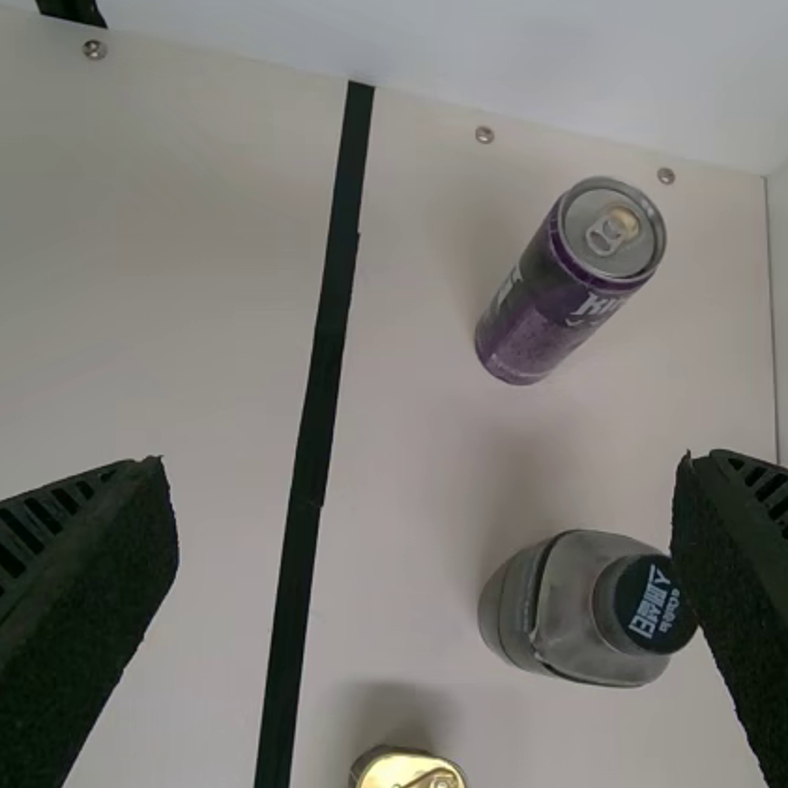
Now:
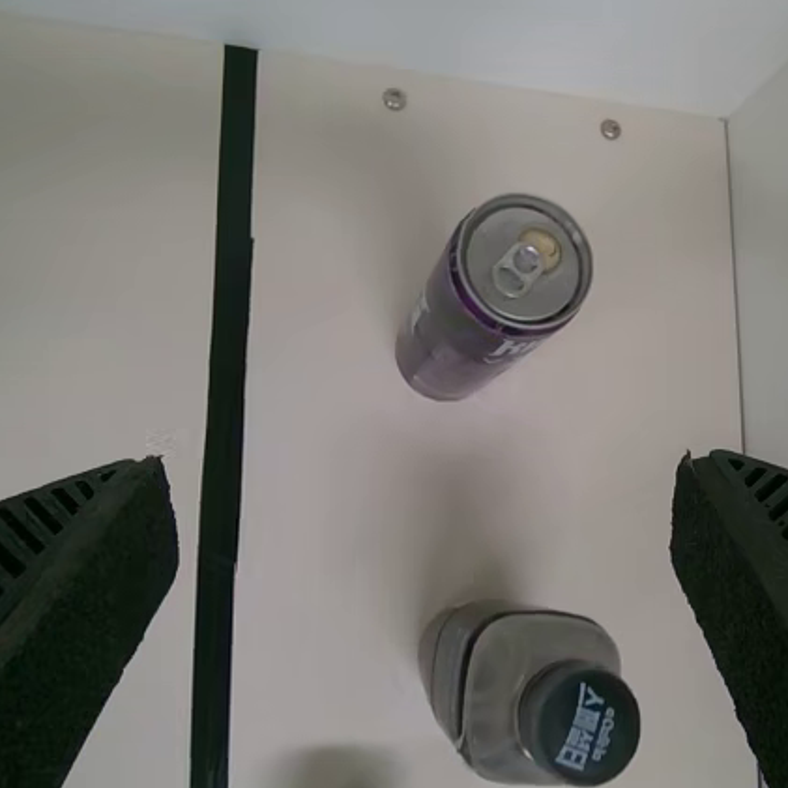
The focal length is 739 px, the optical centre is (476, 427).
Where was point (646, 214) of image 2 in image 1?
[695, 247]
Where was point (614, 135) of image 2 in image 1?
[669, 181]
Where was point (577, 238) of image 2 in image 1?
[652, 214]
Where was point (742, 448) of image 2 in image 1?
[774, 454]
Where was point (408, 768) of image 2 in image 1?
[463, 711]
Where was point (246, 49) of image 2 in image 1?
[365, 86]
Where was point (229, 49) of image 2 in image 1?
[351, 85]
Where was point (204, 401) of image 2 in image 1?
[308, 363]
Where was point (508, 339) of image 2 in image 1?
[593, 293]
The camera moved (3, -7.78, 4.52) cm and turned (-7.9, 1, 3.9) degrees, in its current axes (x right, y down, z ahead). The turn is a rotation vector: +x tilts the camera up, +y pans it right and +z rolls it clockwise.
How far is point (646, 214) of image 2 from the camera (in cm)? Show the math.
Match in image 1: (695, 247)
Lens distortion: small
With the camera's turn undone = (695, 247) rotated by (7.9, -1, -3.9) degrees = (674, 121)
Parallax in y = 121 − 214 = -93 px
Pixels from centre = 121 − 427 = -306 px
Depth = (focal length × move down − pixels from centre × move ahead) ÷ parallax = (739 × (-7.78) − (-306) × 4.52) ÷ (-93) = (-5749.42 − (-1383.12)) ÷ (-93) = -4366.3 ÷ (-93) = 46.9 cm
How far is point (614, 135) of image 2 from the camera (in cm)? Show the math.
Match in image 1: (669, 181)
Lens distortion: small
With the camera's turn undone = (669, 181) rotated by (7.9, -1, -3.9) degrees = (645, 50)
Parallax in y = 50 − 135 = -85 px
Pixels from centre = 50 − 427 = -377 px
Depth = (focal length × move down − pixels from centre × move ahead) ÷ parallax = (739 × (-7.78) − (-377) × 4.52) ÷ (-85) = (-5749.42 − (-1704.04)) ÷ (-85) = -4045.38 ÷ (-85) = 47.6 cm
